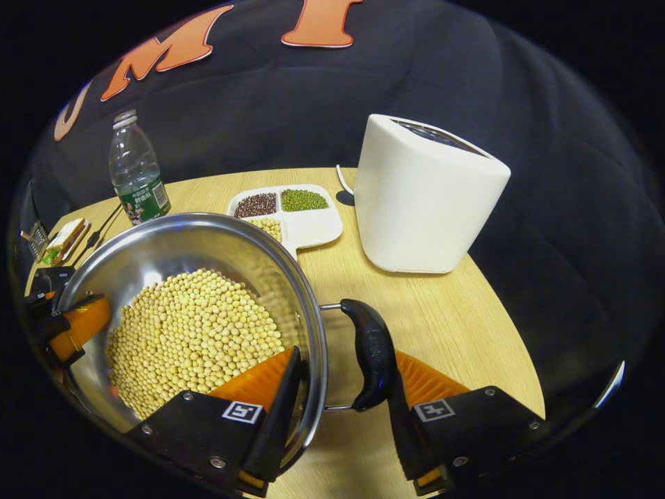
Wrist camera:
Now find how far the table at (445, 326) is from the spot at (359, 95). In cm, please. 51.6 cm
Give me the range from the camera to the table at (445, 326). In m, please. 0.182 m
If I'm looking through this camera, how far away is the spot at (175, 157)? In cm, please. 40.8 cm
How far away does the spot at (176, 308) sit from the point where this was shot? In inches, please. 6.2 in
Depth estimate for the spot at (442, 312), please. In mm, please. 193 mm
